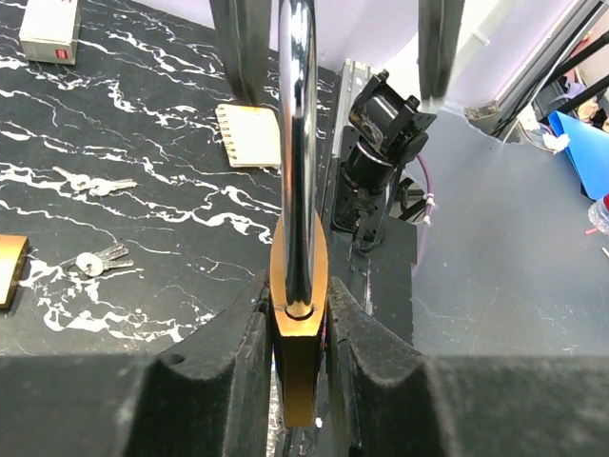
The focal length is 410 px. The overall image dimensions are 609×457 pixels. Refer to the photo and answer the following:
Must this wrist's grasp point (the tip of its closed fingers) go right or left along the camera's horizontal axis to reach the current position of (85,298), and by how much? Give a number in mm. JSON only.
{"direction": "left", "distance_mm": 194}

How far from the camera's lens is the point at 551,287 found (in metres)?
0.557

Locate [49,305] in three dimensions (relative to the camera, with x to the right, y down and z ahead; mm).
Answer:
(-221, 66, 353)

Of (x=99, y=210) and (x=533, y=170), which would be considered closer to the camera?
(x=99, y=210)

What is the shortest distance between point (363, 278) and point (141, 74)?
40.5cm

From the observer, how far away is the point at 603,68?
2718mm

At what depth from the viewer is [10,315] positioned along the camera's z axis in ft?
1.113

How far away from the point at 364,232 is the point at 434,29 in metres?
0.422

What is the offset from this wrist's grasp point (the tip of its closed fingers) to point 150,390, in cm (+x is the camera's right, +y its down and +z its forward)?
(-1.0, -0.6, -11.7)

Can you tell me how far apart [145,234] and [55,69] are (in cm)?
28.0

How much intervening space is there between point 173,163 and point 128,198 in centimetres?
7.4

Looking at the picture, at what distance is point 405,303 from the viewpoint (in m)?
0.466

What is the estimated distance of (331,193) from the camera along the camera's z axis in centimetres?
53.4

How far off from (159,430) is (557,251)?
0.691m

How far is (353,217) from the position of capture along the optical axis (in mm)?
513

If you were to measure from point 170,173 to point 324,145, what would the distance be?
223mm

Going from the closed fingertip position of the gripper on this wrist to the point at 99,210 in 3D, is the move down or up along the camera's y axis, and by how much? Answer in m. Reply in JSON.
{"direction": "up", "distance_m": 0.037}

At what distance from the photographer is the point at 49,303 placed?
0.354 meters

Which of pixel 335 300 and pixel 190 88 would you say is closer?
pixel 335 300

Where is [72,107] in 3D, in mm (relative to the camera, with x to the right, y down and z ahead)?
(-279, -146, 493)

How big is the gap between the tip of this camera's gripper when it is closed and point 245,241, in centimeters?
31.0

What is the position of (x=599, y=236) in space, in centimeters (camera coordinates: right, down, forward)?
(48.0, 1.3, 66.1)

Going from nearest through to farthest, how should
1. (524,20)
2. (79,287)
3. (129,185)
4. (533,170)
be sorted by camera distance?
(79,287) → (129,185) → (524,20) → (533,170)

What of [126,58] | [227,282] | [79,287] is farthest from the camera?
[126,58]

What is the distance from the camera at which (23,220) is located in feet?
1.283

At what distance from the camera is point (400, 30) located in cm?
68.8

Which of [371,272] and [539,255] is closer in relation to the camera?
[371,272]
